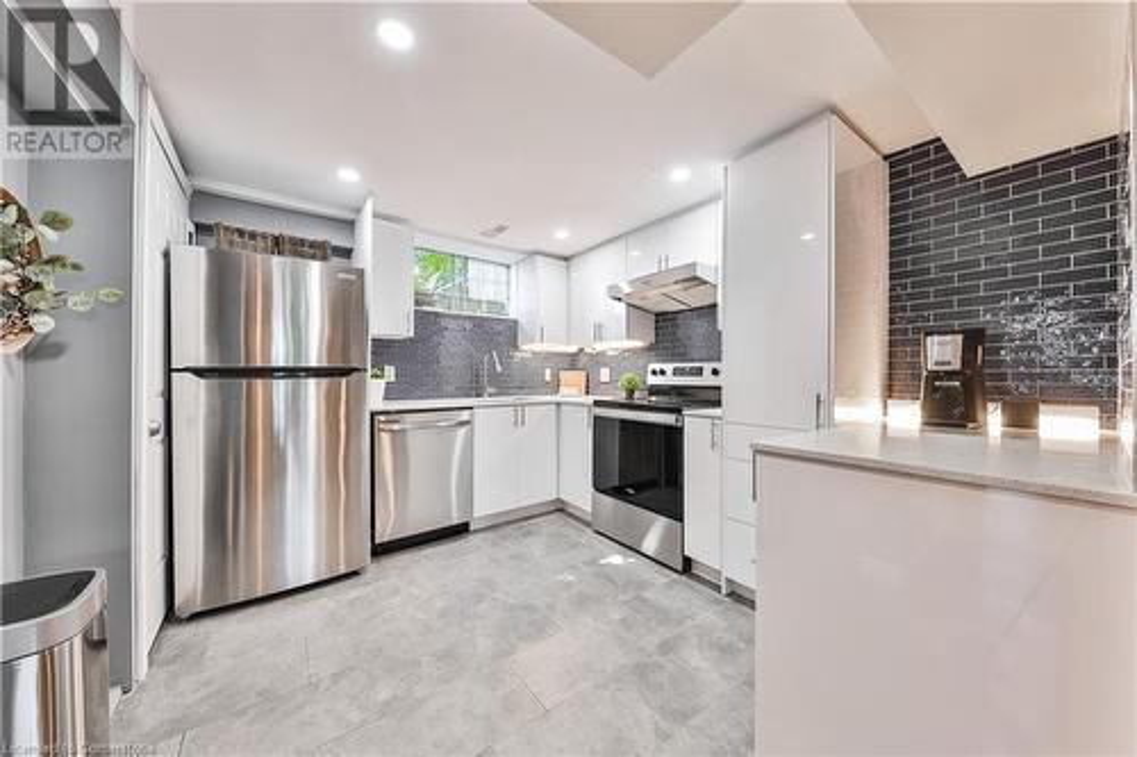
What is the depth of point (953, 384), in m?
1.644
